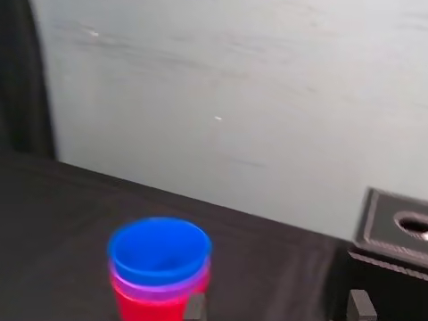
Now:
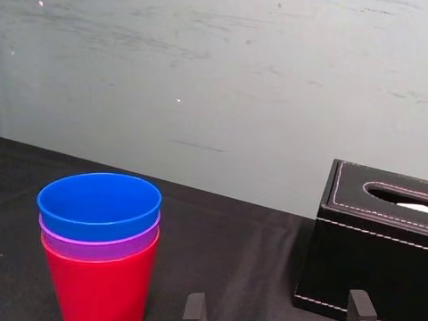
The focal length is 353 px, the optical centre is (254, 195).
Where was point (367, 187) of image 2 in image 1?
[399, 220]
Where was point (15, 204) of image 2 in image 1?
[80, 230]
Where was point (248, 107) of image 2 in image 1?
[285, 123]
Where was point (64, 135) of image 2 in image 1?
[114, 152]
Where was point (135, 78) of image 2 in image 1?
[178, 99]
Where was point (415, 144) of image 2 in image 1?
out of view
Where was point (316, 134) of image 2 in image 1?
[352, 148]
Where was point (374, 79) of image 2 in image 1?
[411, 94]
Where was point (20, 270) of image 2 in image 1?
[88, 295]
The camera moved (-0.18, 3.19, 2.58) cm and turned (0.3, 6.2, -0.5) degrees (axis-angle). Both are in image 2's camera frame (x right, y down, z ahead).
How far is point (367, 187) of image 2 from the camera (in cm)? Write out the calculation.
In image 1: (399, 220)
Lens distortion: small
Without the rotation = (399, 220) rotated by (-0.3, -6.2, 0.5) degrees = (356, 222)
Shift in y = 222 - 187 = 35 px
Pixels from centre = 222 - 195 = 27 px
Depth = (focal length × move down - pixels from centre × move ahead) / shift = (353 × 3.19 - 27 × 2.58) / 35 = (1126.07 - 69.66) / 35 = 1056.41 / 35 = 30.2 cm
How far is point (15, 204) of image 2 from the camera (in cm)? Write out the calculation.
In image 1: (80, 230)
Lens distortion: small
Without the rotation = (80, 230) rotated by (-0.3, -6.2, 0.5) degrees = (29, 232)
Shift in y = 232 - 204 = 28 px
Pixels from centre = 232 - 195 = 37 px
Depth = (focal length × move down - pixels from centre × move ahead) / shift = (353 × 3.19 - 37 × 2.58) / 28 = (1126.07 - 95.46) / 28 = 1030.61 / 28 = 36.8 cm
